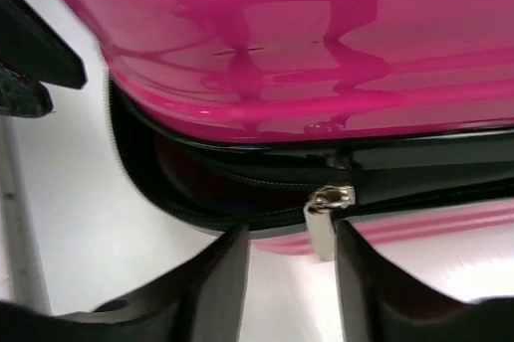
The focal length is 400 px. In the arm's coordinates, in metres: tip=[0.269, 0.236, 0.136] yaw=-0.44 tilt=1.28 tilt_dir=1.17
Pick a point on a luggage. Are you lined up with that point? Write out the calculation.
Luggage: at (386, 82)
Going straight down, the gripper lands at: (292, 229)
Offset right in the picture ≈ 0.035 m
Offset up in the picture ≈ 0.020 m
Picture right, in the arm's axes = (cos(yaw), sin(yaw)) = (cos(-0.44), sin(-0.44)) = (0.905, -0.426)
Picture up, in the arm's axes = (-sin(yaw), cos(yaw)) = (0.426, 0.905)
Move = offset right × picture right + offset up × picture up = 0.035 × (0.905, -0.426) + 0.020 × (0.426, 0.905) = (0.040, 0.003) m
New position = tip + move = (0.269, 0.236) + (0.040, 0.003) = (0.309, 0.239) m
Distance to move = √(0.040² + 0.003²) = 0.040 m
Lined up (within 0.02 m)? 0.040 ≥ 0.02, so no
